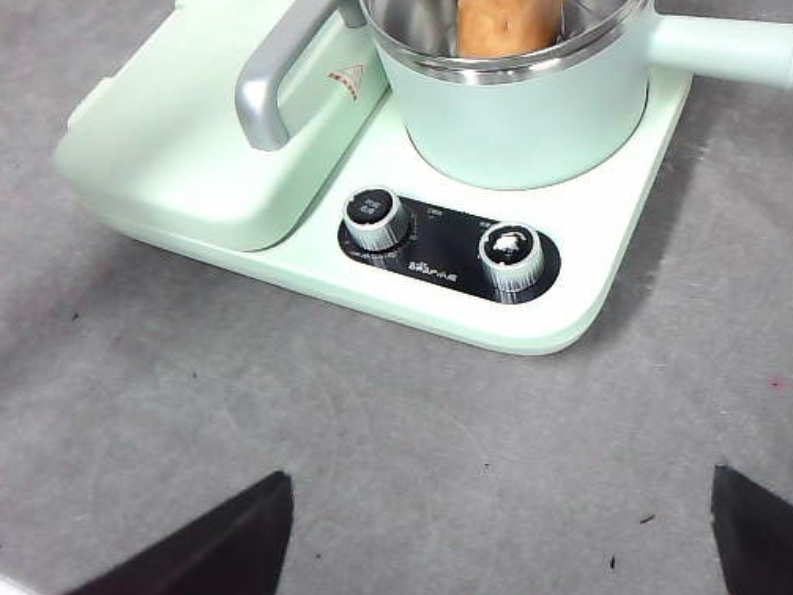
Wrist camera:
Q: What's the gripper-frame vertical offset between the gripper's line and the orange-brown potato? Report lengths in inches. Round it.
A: up by 4 inches
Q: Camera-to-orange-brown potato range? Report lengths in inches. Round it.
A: 15 inches
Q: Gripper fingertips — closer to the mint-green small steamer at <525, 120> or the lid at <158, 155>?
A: the mint-green small steamer
